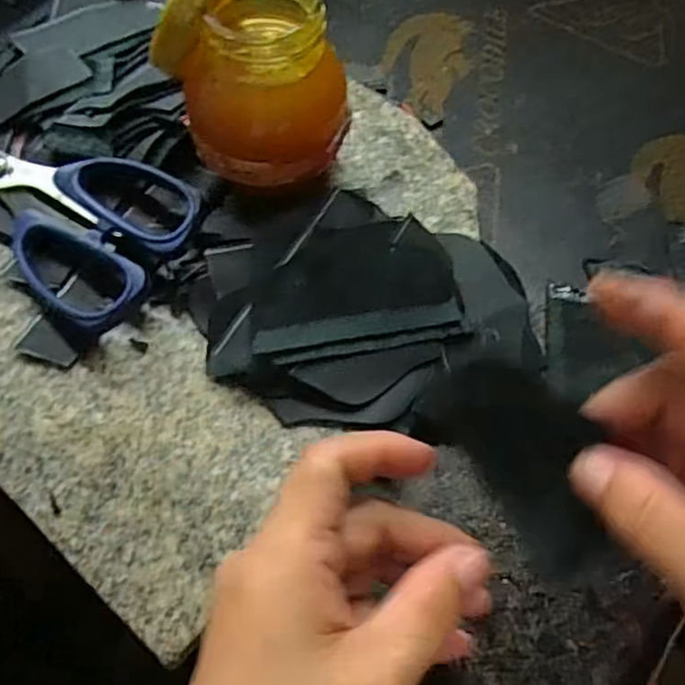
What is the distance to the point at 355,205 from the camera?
30.1 centimetres

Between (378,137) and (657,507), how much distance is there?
0.782ft

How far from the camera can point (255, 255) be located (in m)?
0.291

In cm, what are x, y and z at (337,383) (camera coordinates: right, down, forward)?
(-0.2, 1.7, 27.9)

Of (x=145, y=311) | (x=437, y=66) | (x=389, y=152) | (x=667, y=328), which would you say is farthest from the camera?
(x=437, y=66)

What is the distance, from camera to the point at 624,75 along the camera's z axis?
41.3 cm

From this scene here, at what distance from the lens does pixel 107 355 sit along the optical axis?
293mm

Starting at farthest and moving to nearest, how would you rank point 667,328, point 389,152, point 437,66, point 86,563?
point 437,66
point 389,152
point 86,563
point 667,328

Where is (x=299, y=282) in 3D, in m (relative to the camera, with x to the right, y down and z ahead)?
(-0.019, -0.026, 0.284)

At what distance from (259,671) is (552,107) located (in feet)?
1.158

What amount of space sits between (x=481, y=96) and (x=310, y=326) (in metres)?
0.212

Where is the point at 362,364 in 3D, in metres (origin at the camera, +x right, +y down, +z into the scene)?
(0.009, 0.009, 0.284)

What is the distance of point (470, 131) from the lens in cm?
38.8

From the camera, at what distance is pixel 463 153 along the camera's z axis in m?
0.379

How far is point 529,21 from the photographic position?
43.1 cm

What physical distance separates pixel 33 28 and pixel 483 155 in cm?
26.1

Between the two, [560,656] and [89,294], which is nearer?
[560,656]

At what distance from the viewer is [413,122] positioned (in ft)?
1.186

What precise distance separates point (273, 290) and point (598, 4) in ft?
1.061

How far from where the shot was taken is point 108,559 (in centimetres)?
25.4

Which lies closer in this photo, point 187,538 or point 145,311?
point 187,538

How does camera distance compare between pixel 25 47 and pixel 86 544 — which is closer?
pixel 86 544

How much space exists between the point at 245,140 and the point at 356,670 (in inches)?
8.57
